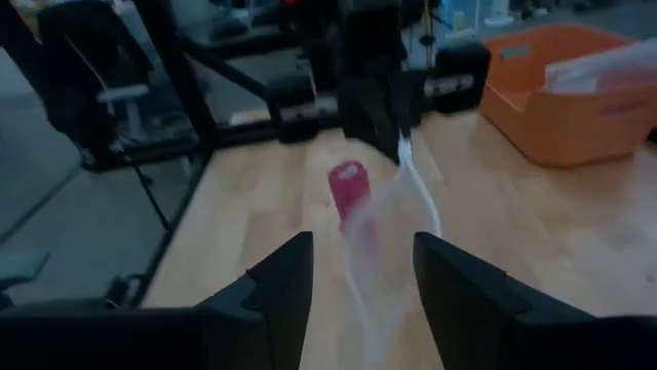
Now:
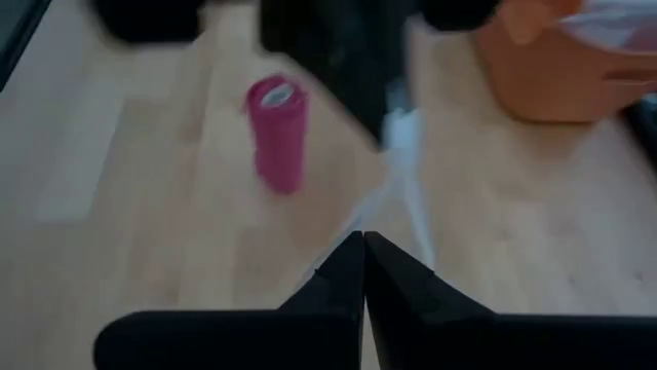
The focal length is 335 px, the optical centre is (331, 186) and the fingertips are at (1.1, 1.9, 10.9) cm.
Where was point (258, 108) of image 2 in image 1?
[338, 179]
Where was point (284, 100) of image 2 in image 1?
[353, 174]
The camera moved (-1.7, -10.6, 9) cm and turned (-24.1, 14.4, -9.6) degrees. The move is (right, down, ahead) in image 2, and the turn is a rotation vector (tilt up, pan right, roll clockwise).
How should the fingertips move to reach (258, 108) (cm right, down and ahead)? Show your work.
Same point in image 1: (338, 179)
Lens distortion: small
Without the rotation = (338, 179) rotated by (24.1, -14.4, 9.6) degrees = (262, 19)
Parallax in y = 19 - 108 = -89 px
Pixels from centre = 19 - 186 = -167 px
Depth = (focal length × move down - pixels from centre × move ahead) / parallax = (335 × (-10.6) - (-167) × 9) / (-89) = (-3551 - (-1503)) / (-89) = -2048 / (-89) = 23.0 cm
Right of the camera = (x - centre x) × depth / focal length = (258 - 331) × 23.0 / 335 = -5.0 cm
Down from the camera = (y - centre y) × depth / focal length = (108 - 186) × 23.0 / 335 = -5.4 cm
From the fingertips = (right, down, depth) - fingertips = (-5.0, -5.4, 23.0) - (1.1, 1.9, 10.9) = (-6.1, -7.3, 12.1) cm
If I closed now, would that point be between the fingertips? no
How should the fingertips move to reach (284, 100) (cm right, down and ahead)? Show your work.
Same point in image 1: (353, 174)
Lens distortion: small
Without the rotation = (353, 174) rotated by (24.1, -14.4, 9.6) degrees = (280, 17)
Parallax in y = 17 - 100 = -83 px
Pixels from centre = 17 - 186 = -169 px
Depth = (focal length × move down - pixels from centre × move ahead) / parallax = (335 × (-10.6) - (-169) × 9) / (-83) = (-3551 - (-1521)) / (-83) = -2030 / (-83) = 24.5 cm
Right of the camera = (x - centre x) × depth / focal length = (284 - 331) × 24.5 / 335 = -3.4 cm
Down from the camera = (y - centre y) × depth / focal length = (100 - 186) × 24.5 / 335 = -6.3 cm
From the fingertips = (right, down, depth) - fingertips = (-3.4, -6.3, 24.5) - (1.1, 1.9, 10.9) = (-4.5, -8.2, 13.6) cm
If I closed now, would that point be between the fingertips? no
